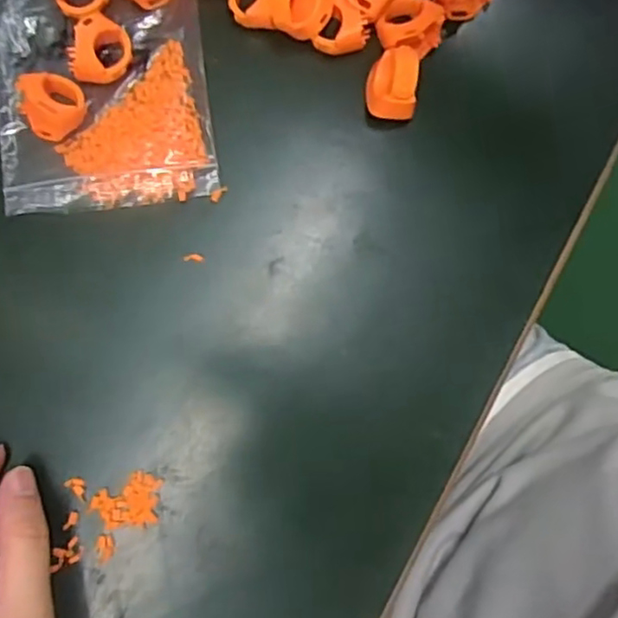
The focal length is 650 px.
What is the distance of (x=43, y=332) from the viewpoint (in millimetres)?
341

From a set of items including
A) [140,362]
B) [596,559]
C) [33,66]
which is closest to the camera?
[33,66]

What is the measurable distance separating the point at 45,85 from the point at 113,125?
0.111 feet

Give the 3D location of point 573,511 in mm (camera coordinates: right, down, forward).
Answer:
(146, 113, 376)

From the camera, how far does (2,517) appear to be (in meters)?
0.253

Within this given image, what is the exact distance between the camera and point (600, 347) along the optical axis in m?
0.638

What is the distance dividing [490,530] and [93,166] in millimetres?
304

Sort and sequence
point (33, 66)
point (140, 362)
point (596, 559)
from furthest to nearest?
1. point (140, 362)
2. point (596, 559)
3. point (33, 66)

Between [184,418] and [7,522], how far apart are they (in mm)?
183

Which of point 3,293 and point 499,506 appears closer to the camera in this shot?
point 3,293

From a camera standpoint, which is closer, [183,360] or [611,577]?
[611,577]

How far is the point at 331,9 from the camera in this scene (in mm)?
306

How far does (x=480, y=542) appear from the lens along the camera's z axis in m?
0.396

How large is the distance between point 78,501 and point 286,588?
0.753 ft

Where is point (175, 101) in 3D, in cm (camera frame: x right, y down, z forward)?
(-6.3, -9.6, 30.5)

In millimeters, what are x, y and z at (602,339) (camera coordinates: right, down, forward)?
(270, 30, 636)

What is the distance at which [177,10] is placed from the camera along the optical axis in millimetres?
314

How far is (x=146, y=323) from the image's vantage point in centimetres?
40.6

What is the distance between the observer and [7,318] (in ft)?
1.032

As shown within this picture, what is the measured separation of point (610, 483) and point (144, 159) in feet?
1.004

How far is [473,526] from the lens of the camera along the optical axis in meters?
0.408

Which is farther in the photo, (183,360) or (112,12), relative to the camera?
(183,360)

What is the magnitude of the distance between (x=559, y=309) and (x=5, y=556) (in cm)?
53.7
